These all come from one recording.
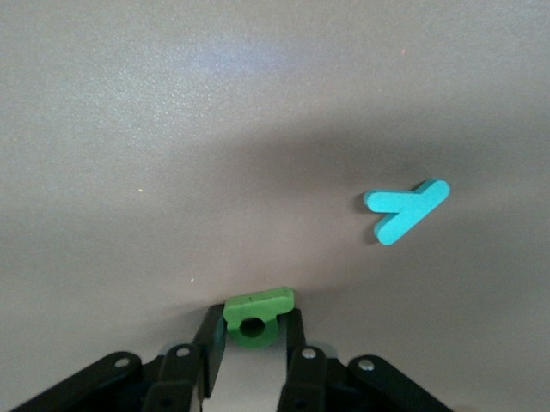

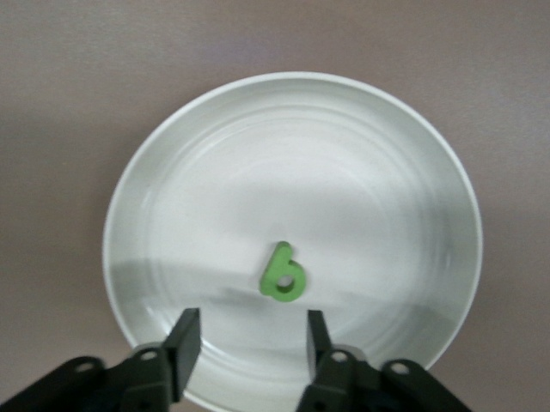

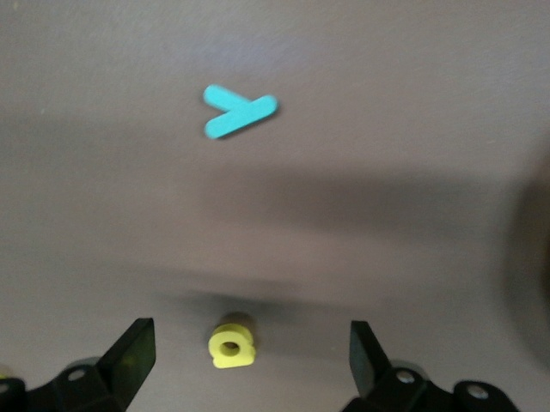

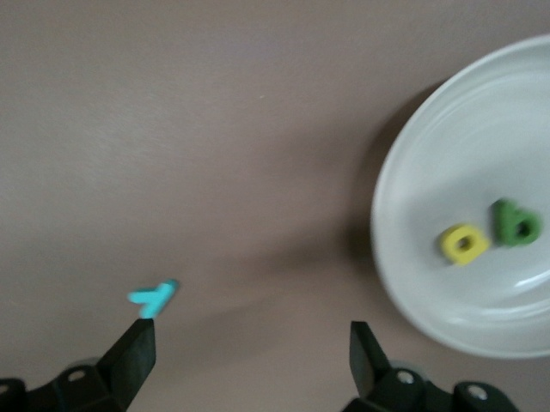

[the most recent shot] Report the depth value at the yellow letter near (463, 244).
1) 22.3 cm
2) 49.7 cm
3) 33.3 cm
1

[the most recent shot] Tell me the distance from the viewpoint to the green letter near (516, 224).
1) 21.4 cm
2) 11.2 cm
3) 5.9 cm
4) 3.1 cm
1

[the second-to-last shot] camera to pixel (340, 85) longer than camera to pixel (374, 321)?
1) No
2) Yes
1

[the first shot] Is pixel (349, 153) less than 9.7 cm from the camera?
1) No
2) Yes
1

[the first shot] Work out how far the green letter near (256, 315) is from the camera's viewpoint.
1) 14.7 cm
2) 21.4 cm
1

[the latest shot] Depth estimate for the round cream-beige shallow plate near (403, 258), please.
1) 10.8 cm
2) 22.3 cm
2

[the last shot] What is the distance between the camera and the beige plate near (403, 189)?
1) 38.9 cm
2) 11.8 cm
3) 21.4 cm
3

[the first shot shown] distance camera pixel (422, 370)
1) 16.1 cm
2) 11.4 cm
1

